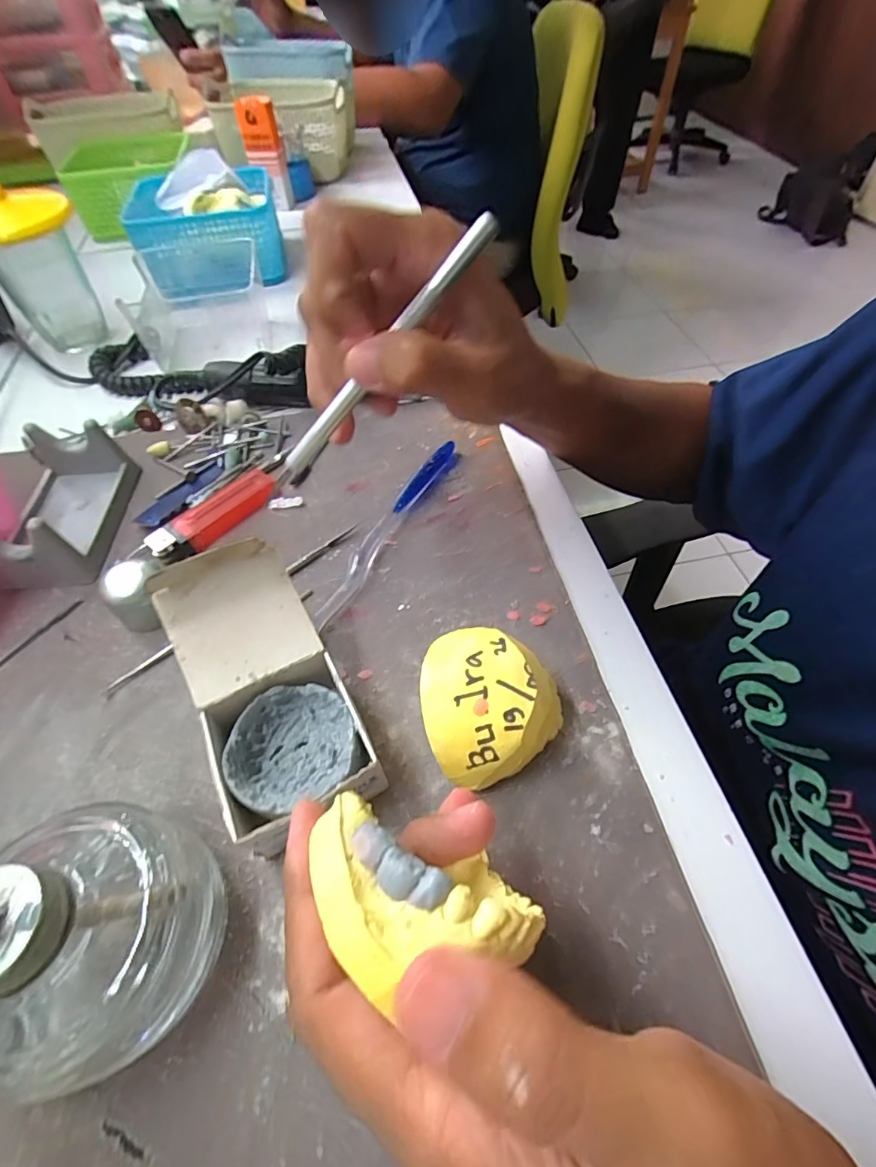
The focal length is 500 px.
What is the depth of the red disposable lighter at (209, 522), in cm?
29.7
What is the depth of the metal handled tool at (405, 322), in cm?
19.0
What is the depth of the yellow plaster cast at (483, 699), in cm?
21.3
